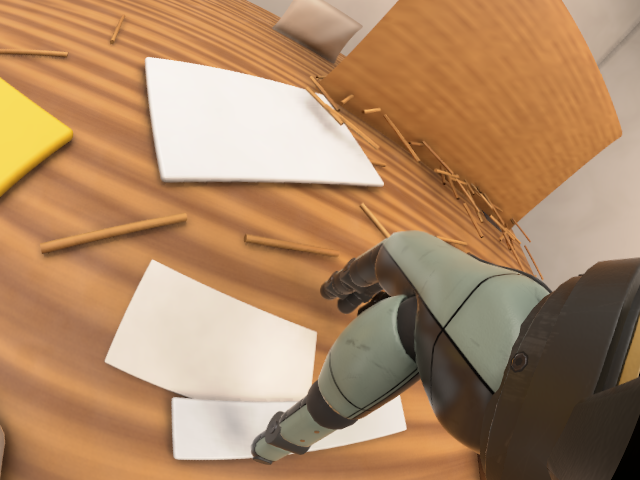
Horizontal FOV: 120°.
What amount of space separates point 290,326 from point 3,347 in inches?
7.48

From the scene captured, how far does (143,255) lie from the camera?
0.582 ft

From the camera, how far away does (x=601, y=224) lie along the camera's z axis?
1024mm

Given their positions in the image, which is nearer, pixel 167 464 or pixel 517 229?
pixel 167 464

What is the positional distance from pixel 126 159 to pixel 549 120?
0.75m

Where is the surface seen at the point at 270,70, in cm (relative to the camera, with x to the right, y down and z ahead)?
(-8.7, -29.7, 47.4)

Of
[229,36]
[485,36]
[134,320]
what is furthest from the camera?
[229,36]

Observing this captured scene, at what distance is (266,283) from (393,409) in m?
0.14

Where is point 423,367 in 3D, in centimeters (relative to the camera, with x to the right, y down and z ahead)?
(2.6, 3.3, 7.0)

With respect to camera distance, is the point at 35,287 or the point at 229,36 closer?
the point at 35,287

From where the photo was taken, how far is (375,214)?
37.9 cm

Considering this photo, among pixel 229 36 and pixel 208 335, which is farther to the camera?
pixel 229 36

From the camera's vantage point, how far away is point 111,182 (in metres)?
0.19

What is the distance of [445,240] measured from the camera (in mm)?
458

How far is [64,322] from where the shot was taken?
123mm

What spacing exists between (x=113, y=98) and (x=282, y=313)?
263 millimetres

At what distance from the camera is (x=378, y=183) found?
40.8 cm

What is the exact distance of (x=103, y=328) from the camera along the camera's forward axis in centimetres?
13.7

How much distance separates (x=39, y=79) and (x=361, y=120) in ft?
1.76

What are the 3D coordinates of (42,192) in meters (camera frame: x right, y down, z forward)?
(-0.192, -0.033, 0.148)

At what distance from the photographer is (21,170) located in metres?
0.13

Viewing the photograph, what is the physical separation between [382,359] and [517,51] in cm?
61.0

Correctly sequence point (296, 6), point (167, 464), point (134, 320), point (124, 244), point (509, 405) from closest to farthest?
point (509, 405) → point (167, 464) → point (134, 320) → point (124, 244) → point (296, 6)
